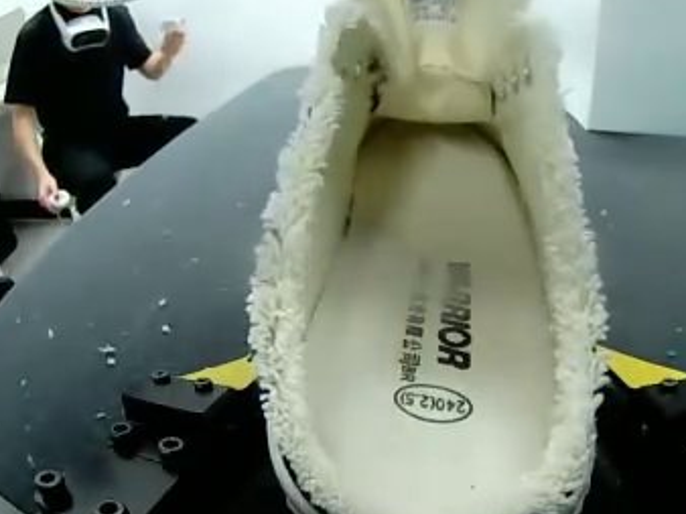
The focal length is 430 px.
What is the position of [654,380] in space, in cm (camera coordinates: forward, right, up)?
(7.0, 6.3, -2.9)

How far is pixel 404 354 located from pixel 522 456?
0.041 m

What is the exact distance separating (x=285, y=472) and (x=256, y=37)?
1525 mm

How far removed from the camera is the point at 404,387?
96 mm

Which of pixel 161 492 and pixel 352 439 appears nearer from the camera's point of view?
pixel 161 492

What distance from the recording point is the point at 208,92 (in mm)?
1488

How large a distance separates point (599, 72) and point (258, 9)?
51.88 inches

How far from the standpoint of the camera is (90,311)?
169mm

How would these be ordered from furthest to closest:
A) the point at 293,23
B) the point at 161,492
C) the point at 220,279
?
the point at 293,23 > the point at 220,279 > the point at 161,492

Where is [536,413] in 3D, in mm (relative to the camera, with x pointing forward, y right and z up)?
(80, 39, -34)

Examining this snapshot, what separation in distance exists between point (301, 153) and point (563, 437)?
8.4 cm

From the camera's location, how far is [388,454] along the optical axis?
0.256 feet

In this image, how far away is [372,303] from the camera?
122mm

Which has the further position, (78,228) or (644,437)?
(78,228)

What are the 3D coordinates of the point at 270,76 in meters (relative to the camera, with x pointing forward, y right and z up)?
(0.609, -0.120, 0.268)

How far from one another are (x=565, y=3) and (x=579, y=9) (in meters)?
0.043

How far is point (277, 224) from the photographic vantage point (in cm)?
9.6

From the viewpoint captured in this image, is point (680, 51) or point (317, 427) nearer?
point (317, 427)

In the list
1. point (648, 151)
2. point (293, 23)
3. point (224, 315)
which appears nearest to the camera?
point (224, 315)

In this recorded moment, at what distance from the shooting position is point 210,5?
1.299 meters

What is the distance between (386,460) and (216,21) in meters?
1.596

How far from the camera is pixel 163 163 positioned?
318 millimetres

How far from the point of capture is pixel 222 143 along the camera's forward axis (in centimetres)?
34.7
